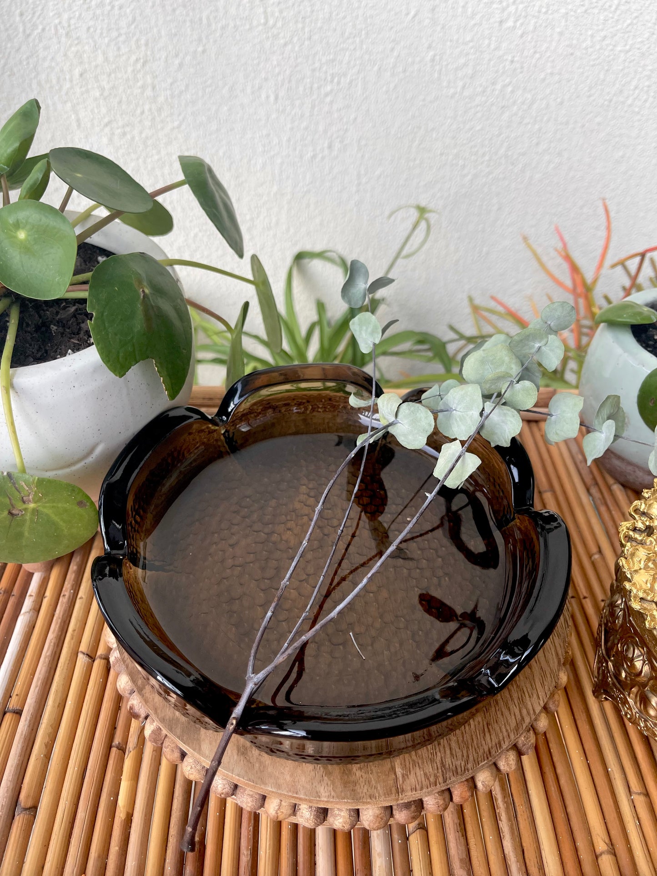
Input: need distance the brown glass ashtray at 250,533 to the round wood tray at 364,779
Measure in centimetres. Reply in plain English.
Output: The estimated distance from the round wood tray at 364,779 to the brown glass ashtray at 250,533 is 11.2 cm.
Input: Ignore everything else; how wide is the brown glass ashtray at 250,533 in centimetres? Reply in plain English.
Output: The true width of the brown glass ashtray at 250,533 is 19.9 cm.
Input: Estimate depth: the round wood tray at 364,779. Measure in centimetres. Reply in plain English.
Output: From the lens, the round wood tray at 364,779 is about 32.7 cm away.
Input: How far off is the brown glass ashtray at 250,533 from whoever took this picture in centimetres? Reply in plain English.
Output: In camera coordinates, the brown glass ashtray at 250,533 has a depth of 36.7 cm.
Input: Estimate depth: the eucalyptus sprig at 410,427. Measure in centimetres. Reply in plain English.
Output: The eucalyptus sprig at 410,427 appears at a camera distance of 33.6 cm.
